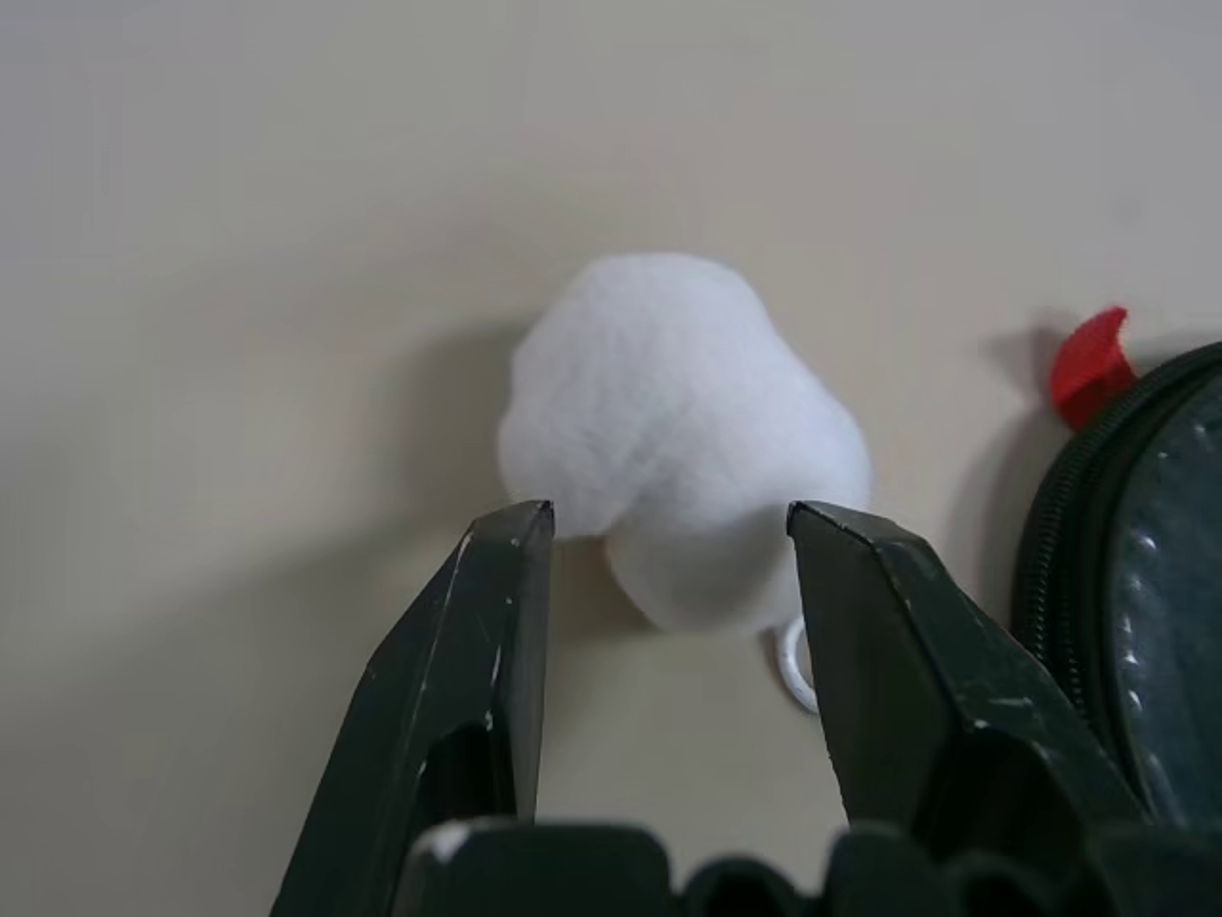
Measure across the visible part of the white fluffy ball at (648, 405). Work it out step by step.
Physical size ≈ 5.0 cm
Edges: (545, 313), (784, 527)
Apparent size = sqrt((784 - 545)^2 + (527 - 313)^2) = 321 px
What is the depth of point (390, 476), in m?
0.126
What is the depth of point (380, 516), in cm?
12.3
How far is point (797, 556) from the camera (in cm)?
10.6
